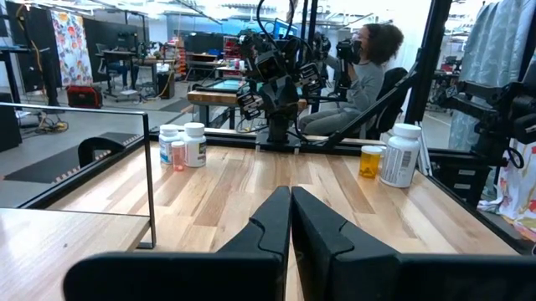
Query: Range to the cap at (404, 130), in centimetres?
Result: 56.4 cm
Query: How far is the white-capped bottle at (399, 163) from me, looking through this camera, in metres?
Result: 0.578 m
